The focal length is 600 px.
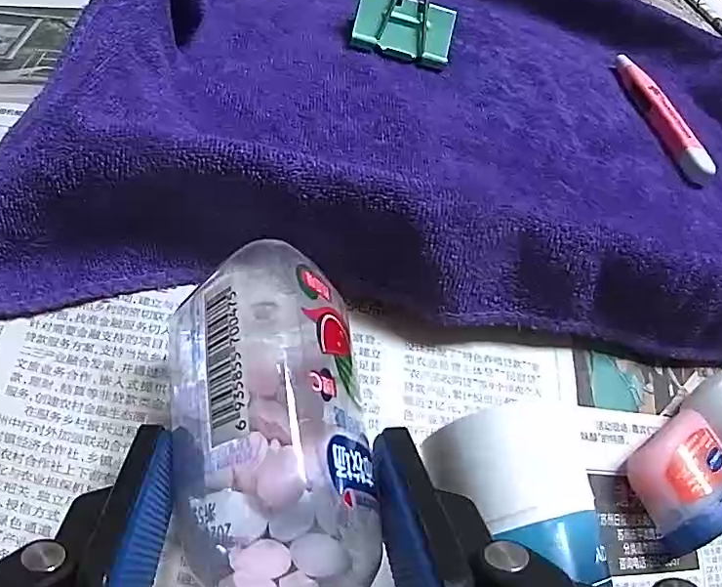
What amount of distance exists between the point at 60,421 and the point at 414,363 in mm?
91

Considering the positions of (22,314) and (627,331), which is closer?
(22,314)

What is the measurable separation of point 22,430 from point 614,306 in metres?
0.16

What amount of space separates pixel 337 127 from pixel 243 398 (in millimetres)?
130

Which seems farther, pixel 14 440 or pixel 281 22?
pixel 281 22

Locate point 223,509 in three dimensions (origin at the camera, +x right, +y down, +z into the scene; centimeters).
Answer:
(-2.0, 3.3, 8.5)

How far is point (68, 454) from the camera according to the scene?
0.393 ft

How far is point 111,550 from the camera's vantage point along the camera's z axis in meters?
0.07

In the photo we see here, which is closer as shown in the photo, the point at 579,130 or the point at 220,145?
the point at 220,145

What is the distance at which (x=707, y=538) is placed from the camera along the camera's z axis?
0.441 feet

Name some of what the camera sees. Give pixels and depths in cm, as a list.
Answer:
- purple towel (381, 140): 20.0 cm
- bottle (278, 452): 8.9 cm

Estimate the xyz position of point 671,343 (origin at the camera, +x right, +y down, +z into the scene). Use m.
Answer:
(0.100, 0.016, 0.173)

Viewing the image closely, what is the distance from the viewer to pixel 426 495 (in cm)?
9.0

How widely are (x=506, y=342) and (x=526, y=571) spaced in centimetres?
10.1

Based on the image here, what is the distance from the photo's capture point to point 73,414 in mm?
126

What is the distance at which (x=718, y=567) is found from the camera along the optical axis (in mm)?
147

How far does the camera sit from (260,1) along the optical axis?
0.24 meters

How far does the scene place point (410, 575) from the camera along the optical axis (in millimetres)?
84
